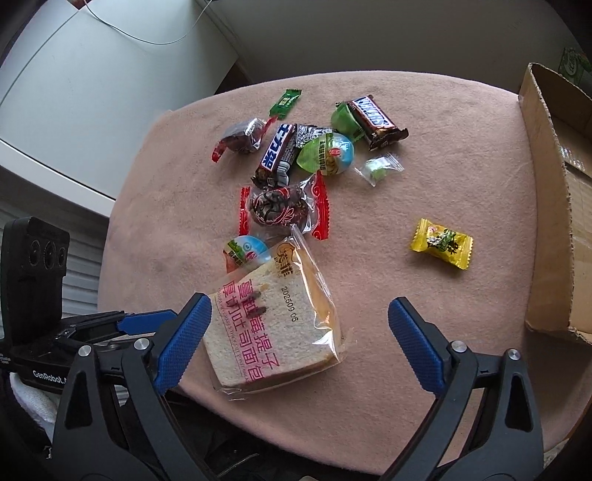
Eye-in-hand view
* **distance from camera to point 255,203 (metres):** 0.183
* **point 154,182 depth estimate (metres):** 0.308
* **point 329,357 depth (from camera) (metres):** 0.118
* **distance camera to point 165,293 (metres):** 0.230
* **distance camera to point 181,86 (metres):** 0.461
* **point 154,182 → point 255,203 length (metres):** 0.239
